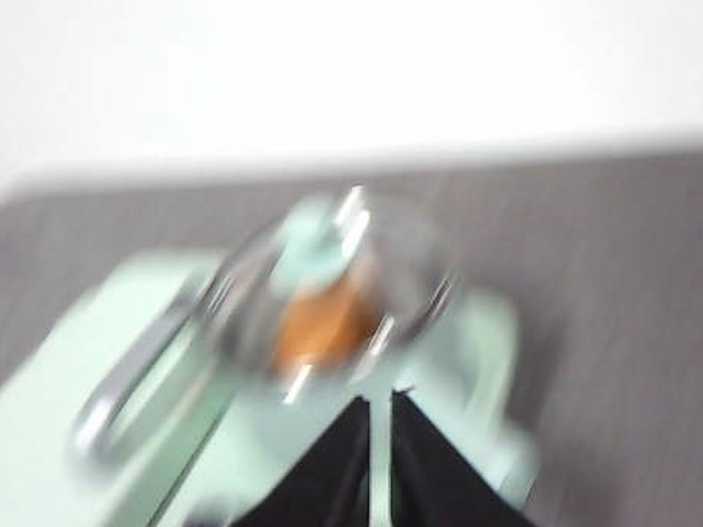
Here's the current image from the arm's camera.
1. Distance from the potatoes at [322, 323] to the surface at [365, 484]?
Around 29.8 centimetres
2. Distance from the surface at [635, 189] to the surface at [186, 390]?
Around 45.7 centimetres
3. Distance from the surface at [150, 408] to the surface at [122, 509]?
Around 6.0 centimetres
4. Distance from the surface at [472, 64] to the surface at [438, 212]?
Around 16.6 centimetres
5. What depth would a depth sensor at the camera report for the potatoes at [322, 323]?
Around 40.4 centimetres
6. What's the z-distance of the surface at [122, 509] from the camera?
Around 40.7 centimetres
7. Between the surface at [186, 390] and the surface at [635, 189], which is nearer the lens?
The surface at [186, 390]
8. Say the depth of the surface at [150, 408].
Around 44.0 centimetres
